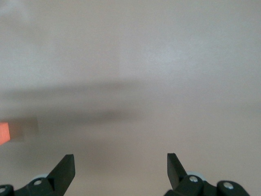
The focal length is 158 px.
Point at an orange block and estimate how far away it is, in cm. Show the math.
Position in the image: (4, 132)
Endpoints: (5, 122), (5, 142)
Size in pixels = 142 − 122 = 20 px
True size ≈ 7.1 cm
Distance = focal length × true size / size in pixels = 158 × 7.1 / 20 = 56.1 cm
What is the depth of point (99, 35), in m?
0.46
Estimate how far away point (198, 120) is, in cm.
48.6
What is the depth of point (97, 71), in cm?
48.2
